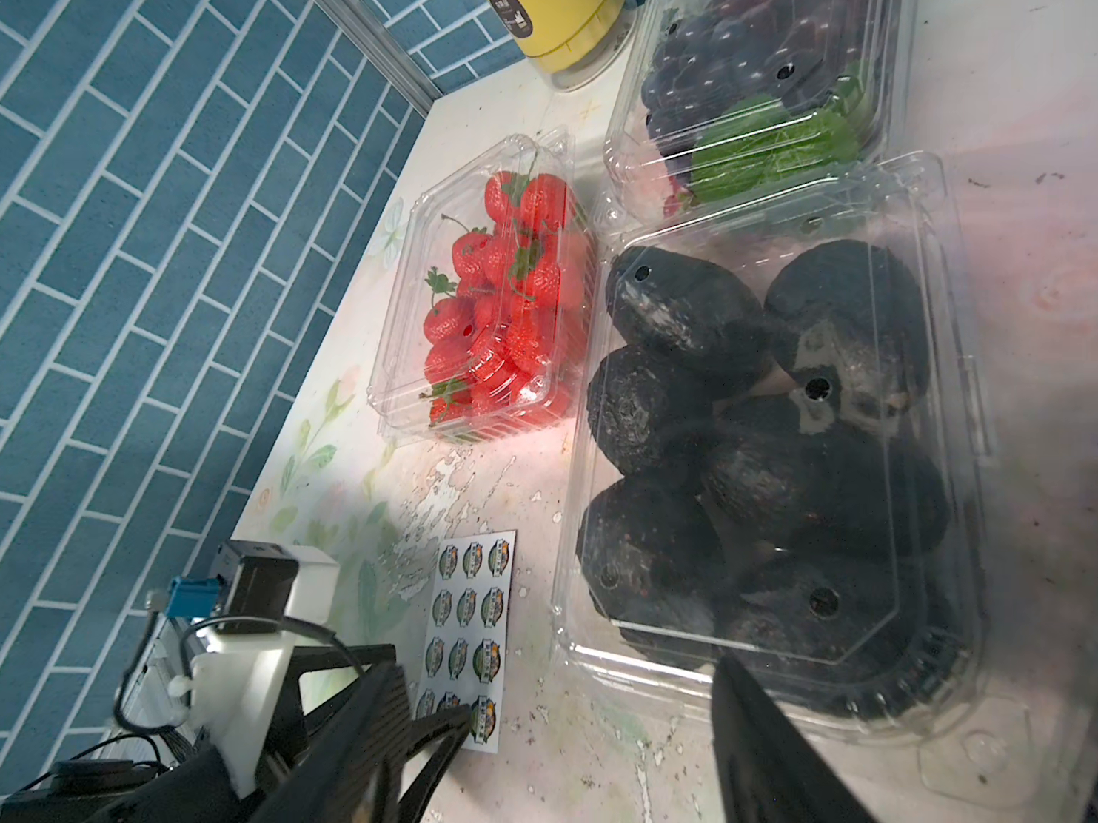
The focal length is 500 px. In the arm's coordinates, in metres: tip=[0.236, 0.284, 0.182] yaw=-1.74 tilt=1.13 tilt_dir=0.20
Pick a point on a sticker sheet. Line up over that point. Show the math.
Sticker sheet: at (466, 642)
Spot straight below the gripper: (793, 702)
Offset right in the image ≈ -0.195 m
Offset up in the image ≈ 0.032 m
Image right, in the arm's axes = (cos(yaw), sin(yaw)) = (cos(-1.74), sin(-1.74)) = (-0.168, -0.986)
Image up, in the arm's axes = (-sin(yaw), cos(yaw)) = (0.986, -0.168)
Move = offset right · image right + offset up · image up = -0.195 · (-0.168, -0.986) + 0.032 · (0.986, -0.168) = (0.064, 0.187) m
Target = tip + move = (0.236, 0.284) + (0.064, 0.187) = (0.300, 0.471) m
Length of the move = √(0.064² + 0.187²) = 0.198 m
Already lined up (within 0.02 m)? 0.198 ≥ 0.02, so no
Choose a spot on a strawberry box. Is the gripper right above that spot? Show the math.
Strawberry box: at (480, 358)
Spot straight below the gripper: (793, 702)
Offset right in the image ≈ -0.129 m
Offset up in the image ≈ 0.176 m
Image right, in the arm's axes = (cos(yaw), sin(yaw)) = (cos(-1.74), sin(-1.74)) = (-0.168, -0.986)
Image up, in the arm's axes = (-sin(yaw), cos(yaw)) = (0.986, -0.168)
Move = offset right · image right + offset up · image up = -0.129 · (-0.168, -0.986) + 0.176 · (0.986, -0.168) = (0.195, 0.098) m
Target = tip + move = (0.236, 0.284) + (0.195, 0.098) = (0.431, 0.382) m
Length of the move = √(0.195² + 0.098²) = 0.218 m
Lined up (within 0.02 m)? 0.218 ≥ 0.02, so no
